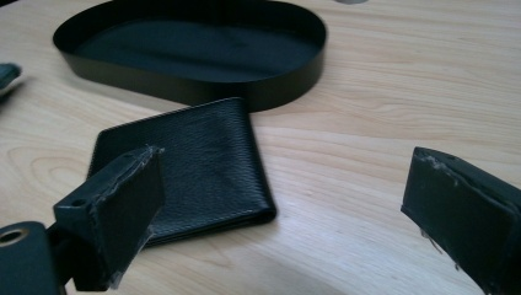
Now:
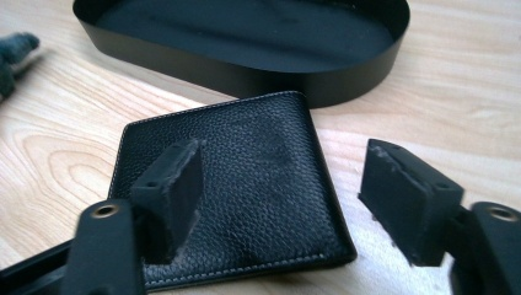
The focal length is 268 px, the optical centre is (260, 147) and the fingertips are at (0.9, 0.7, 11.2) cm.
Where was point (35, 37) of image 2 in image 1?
[17, 66]
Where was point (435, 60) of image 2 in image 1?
[354, 71]
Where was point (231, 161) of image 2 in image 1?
[184, 152]
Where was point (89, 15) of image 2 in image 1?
[68, 46]
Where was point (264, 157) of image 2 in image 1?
[210, 147]
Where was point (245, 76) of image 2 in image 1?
[199, 89]
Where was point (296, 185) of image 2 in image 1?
[233, 164]
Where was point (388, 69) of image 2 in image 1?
[317, 78]
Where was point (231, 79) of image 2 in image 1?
[189, 92]
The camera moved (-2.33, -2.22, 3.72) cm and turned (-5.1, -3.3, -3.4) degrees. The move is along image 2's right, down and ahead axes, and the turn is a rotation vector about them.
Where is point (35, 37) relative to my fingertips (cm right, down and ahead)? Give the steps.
Match in image 1: (17, 66)
Lens distortion: small
Corrected for the turn = (17, 66) rotated by (5.1, 3.3, 3.4) degrees = (42, 30)
Shift in x = 42 - 35 = 7 px, too small to triangulate
Depth ≈ 23.2 cm
Right of the camera ≈ -19.7 cm
Down from the camera ≈ -9.6 cm
From the fingertips = (right, down, depth) - fingertips = (-19.7, -9.6, 23.2) - (0.9, 0.7, 11.2) = (-20.6, -10.3, 12.0) cm
Would the fingertips close on that exact spot? no
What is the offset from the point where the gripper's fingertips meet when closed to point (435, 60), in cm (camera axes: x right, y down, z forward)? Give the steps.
Match in image 1: (354, 71)
Lens distortion: small
Corrected for the turn = (354, 71) rotated by (5.1, 3.3, 3.4) degrees = (380, 49)
Shift in x = 380 - 435 = -55 px
Pixels from centre = 380 - 260 = 120 px
Depth = (focal length · move right - pixels from centre · move ahead) / shift = (268 · (-2.33) - 120 · 3.72) / (-55) = (-624.44 - 446.4) / (-55) = -1070.84 / (-55) = 19.5 cm
Right of the camera ≈ 12.9 cm
Down from the camera ≈ -6.4 cm
From the fingertips = (right, down, depth) - fingertips = (12.9, -6.4, 19.5) - (0.9, 0.7, 11.2) = (12.0, -7.1, 8.3) cm
Would the fingertips close on that exact spot? no
